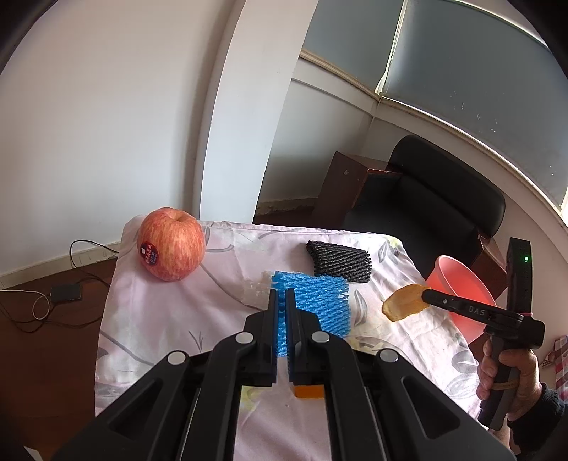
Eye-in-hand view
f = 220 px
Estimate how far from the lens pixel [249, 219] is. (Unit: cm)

100.9

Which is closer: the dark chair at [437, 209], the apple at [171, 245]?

apple

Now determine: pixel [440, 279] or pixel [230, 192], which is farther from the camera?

pixel [230, 192]

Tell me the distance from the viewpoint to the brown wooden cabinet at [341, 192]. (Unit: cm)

91.5

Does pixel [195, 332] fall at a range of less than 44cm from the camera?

Yep

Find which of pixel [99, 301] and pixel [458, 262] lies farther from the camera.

pixel [99, 301]

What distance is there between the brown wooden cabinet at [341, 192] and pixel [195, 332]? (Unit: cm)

85.6

